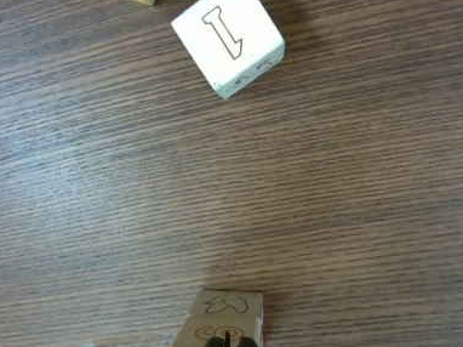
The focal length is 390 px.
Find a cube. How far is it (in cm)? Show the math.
Position in the image: (226, 29)
Edges: (196, 60), (266, 13)
Size in pixels = √((266 − 196)² + (60 − 13)²) = 84 px
Physical size ≈ 3.0 cm
Depth = focal length × physical size ÷ size in pixels = 390 × 3.0 ÷ 84 = 13.9 cm
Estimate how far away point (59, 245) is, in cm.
19.5
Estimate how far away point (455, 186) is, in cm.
16.6
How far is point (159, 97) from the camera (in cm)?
17.7
